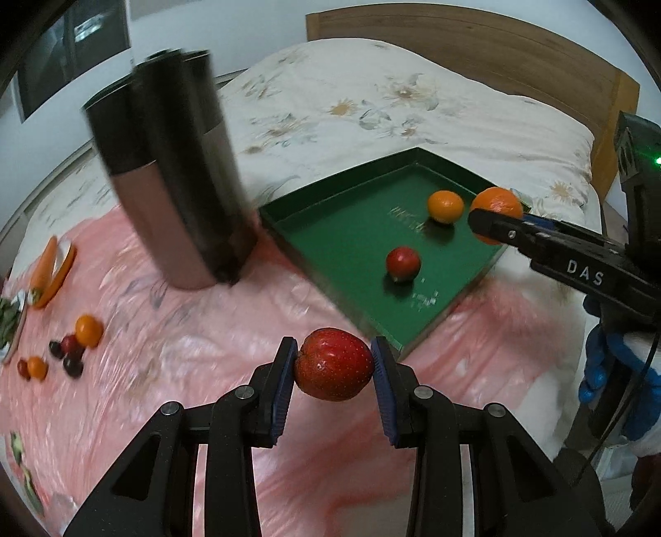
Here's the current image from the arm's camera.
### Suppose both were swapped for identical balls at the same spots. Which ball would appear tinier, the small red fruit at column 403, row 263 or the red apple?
The small red fruit.

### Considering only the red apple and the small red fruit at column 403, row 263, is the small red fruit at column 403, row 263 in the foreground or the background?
The background.

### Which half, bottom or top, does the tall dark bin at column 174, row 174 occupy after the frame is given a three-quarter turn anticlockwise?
Top.

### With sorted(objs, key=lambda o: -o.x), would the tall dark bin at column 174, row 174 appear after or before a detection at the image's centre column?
After.

